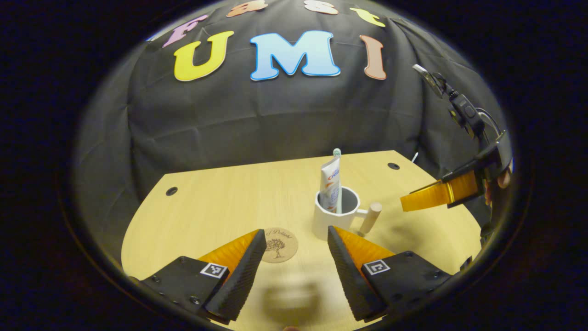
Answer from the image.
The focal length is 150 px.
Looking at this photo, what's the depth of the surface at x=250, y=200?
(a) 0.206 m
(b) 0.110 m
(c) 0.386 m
c
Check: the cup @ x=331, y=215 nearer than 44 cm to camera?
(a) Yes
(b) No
a
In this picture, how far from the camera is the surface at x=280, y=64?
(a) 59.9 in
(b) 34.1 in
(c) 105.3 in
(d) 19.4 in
d
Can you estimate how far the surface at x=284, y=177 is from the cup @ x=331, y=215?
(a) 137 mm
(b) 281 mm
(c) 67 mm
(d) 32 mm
b
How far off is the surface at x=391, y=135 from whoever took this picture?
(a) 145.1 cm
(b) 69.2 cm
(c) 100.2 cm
b
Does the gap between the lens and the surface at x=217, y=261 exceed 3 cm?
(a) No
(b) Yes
b
